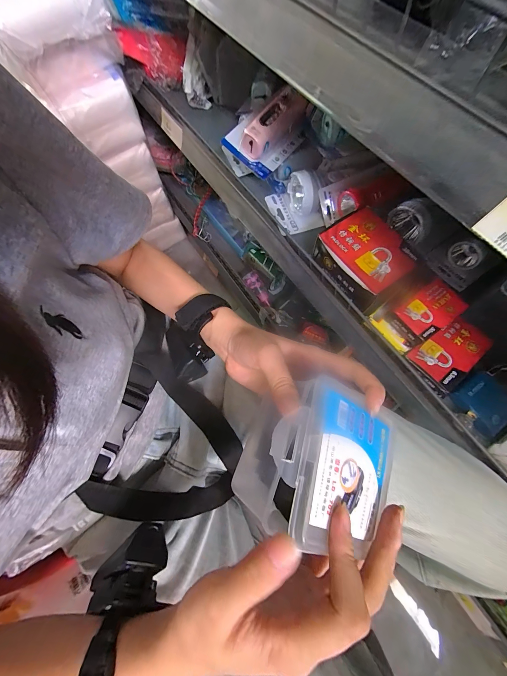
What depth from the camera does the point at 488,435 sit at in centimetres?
31.1

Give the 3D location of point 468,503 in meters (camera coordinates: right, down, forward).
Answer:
(0.203, 0.157, 0.245)

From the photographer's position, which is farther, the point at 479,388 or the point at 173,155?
the point at 173,155

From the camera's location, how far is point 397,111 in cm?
16.8

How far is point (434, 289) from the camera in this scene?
332 millimetres

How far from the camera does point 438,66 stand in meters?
0.151

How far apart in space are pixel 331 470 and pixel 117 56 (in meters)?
0.805

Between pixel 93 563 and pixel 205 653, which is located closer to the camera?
pixel 205 653

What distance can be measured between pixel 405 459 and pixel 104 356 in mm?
298

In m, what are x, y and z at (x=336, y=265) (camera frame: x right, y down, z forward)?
(0.109, -0.096, 0.343)

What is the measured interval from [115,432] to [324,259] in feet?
1.061

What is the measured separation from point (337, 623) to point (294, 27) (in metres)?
0.383

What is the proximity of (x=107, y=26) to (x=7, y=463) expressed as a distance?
71.3cm

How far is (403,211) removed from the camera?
1.248ft

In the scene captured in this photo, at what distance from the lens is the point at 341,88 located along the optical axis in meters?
0.189

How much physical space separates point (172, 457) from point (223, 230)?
0.646m

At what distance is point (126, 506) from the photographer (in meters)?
0.252

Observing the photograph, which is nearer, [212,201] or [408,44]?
[408,44]

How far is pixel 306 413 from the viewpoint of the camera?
0.521 feet

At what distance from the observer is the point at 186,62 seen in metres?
0.530

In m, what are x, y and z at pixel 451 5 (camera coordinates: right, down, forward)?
(0.100, -0.168, 0.130)

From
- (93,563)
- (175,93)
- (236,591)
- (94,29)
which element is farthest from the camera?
(175,93)

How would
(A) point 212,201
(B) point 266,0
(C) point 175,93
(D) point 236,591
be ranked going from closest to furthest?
(D) point 236,591 < (B) point 266,0 < (C) point 175,93 < (A) point 212,201
